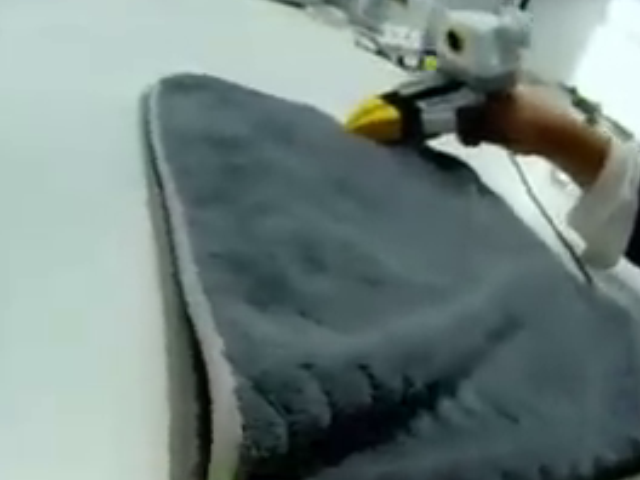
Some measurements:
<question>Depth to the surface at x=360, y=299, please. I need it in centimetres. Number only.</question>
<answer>22</answer>
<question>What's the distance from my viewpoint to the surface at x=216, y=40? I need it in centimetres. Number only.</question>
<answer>62</answer>
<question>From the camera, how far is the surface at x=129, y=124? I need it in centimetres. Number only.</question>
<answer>29</answer>
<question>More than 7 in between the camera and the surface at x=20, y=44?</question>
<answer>yep</answer>
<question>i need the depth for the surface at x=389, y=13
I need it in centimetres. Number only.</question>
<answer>445</answer>
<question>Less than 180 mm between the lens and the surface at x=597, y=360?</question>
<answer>nope</answer>
